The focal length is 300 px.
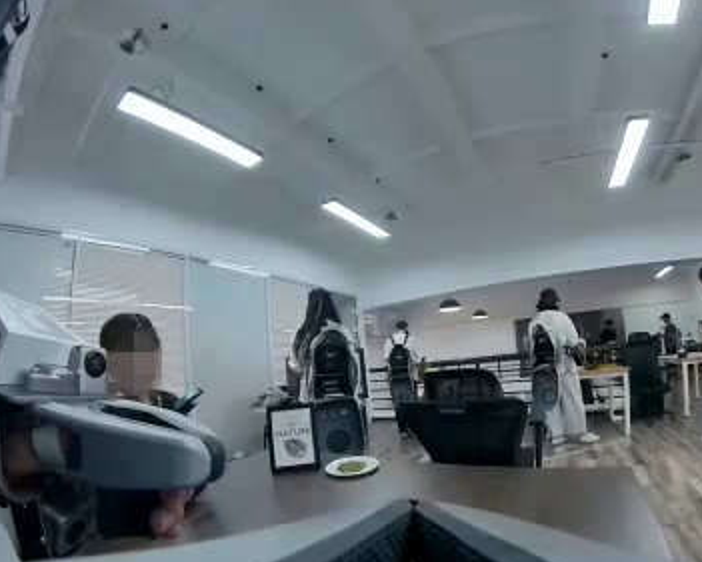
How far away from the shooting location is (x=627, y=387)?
213.0 cm

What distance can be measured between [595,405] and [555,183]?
3.270 meters

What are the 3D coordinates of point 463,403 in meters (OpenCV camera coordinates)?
(0.383, 0.418, 0.937)

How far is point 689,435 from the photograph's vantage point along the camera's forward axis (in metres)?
1.514

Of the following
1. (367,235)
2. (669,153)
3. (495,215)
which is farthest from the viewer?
(367,235)

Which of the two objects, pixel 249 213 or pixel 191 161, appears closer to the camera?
pixel 191 161

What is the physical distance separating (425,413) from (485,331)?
4365mm

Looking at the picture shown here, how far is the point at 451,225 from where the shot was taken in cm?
472.8

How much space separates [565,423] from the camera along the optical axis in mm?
2299

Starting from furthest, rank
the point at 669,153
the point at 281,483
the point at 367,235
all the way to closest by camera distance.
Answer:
the point at 367,235, the point at 669,153, the point at 281,483

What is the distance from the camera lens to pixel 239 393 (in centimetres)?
327.5

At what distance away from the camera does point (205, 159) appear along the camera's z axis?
11.738 ft

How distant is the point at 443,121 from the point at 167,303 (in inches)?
136.47

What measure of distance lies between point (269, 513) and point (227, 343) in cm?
309.0

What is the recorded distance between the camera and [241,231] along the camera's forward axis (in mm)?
3893

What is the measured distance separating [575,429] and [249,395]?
11.892 ft

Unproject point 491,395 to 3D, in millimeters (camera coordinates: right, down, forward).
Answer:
(501, 403, 955)

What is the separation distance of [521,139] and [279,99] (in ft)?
8.950

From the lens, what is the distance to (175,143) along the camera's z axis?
10.388 feet

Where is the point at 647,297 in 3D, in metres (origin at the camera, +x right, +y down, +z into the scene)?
(4.473, -0.024, 3.318)

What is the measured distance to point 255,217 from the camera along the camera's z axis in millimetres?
4117

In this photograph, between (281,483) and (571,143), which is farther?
(571,143)
